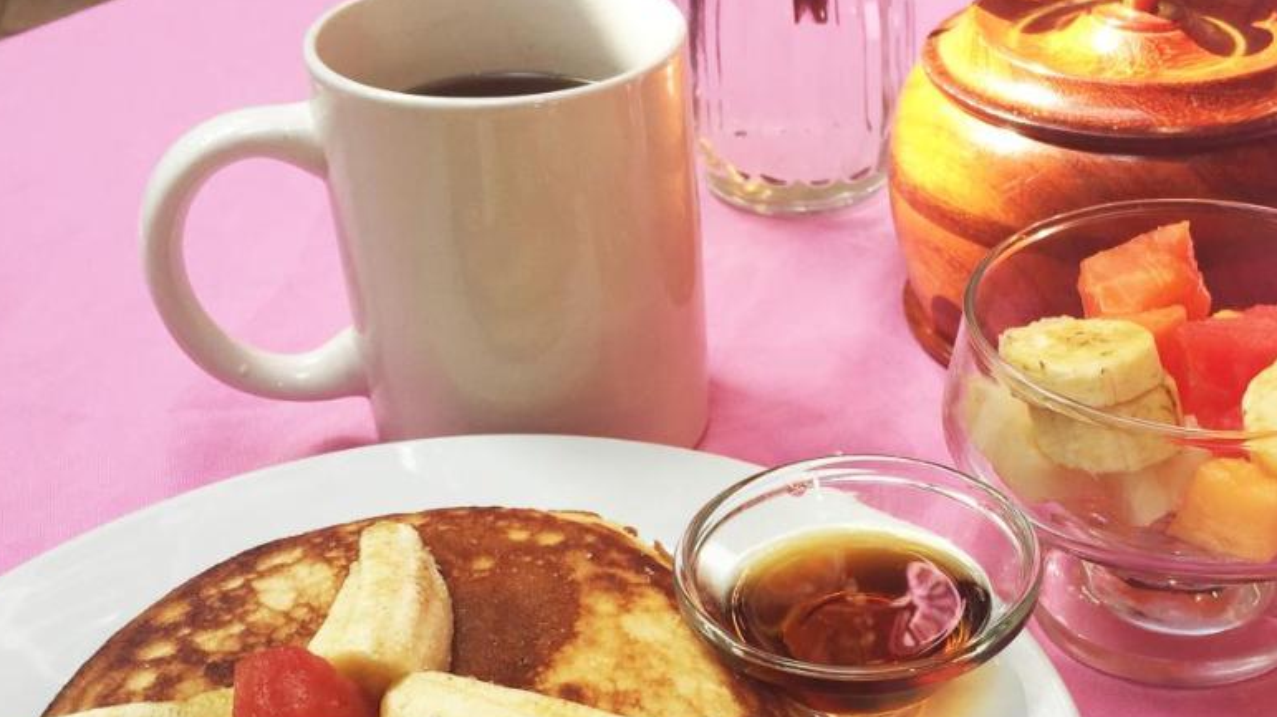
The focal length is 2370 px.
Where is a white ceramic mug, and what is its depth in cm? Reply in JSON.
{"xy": [479, 214], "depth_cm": 49.2}
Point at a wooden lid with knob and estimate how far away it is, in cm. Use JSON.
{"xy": [1142, 48], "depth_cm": 52.7}
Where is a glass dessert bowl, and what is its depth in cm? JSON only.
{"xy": [1211, 436], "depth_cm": 44.4}
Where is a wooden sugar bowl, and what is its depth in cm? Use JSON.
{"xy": [1113, 108], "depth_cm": 52.1}
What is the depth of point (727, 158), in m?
0.640
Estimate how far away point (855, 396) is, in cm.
56.3
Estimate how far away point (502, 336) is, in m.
0.511
